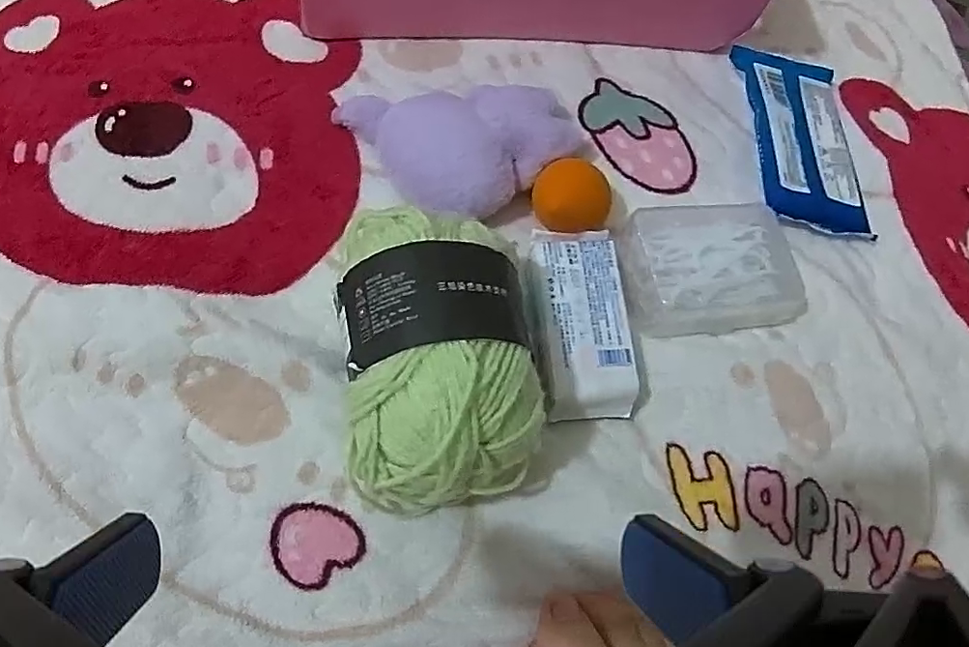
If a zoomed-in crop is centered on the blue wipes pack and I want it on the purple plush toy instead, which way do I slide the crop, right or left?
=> left
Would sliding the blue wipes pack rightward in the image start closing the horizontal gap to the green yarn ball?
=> no
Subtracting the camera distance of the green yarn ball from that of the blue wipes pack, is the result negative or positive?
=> positive
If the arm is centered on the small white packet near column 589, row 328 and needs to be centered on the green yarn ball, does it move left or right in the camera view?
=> left
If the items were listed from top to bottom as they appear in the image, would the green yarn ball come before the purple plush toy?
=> no
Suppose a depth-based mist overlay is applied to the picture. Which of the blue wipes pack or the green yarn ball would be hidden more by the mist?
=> the blue wipes pack
